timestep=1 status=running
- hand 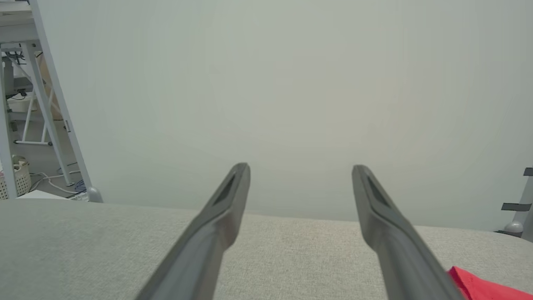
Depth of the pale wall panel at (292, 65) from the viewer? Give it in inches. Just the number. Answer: 21.6
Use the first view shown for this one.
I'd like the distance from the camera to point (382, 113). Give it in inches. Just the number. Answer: 21.1
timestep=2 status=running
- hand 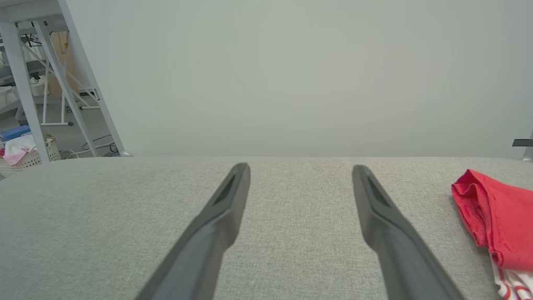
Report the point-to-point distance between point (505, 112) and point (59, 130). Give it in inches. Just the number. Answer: 111.7
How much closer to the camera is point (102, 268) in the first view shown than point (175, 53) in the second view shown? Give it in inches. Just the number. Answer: 13.8
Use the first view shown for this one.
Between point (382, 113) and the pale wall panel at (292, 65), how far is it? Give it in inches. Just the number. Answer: 8.7
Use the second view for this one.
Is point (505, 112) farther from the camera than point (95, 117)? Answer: no
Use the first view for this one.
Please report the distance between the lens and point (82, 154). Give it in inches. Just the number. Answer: 31.9
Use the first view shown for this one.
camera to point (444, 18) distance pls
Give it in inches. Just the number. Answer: 17.6
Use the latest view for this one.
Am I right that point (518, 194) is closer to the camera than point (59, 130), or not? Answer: yes
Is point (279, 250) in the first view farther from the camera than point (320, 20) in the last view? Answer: no
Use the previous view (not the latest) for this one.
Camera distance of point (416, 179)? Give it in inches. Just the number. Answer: 22.4
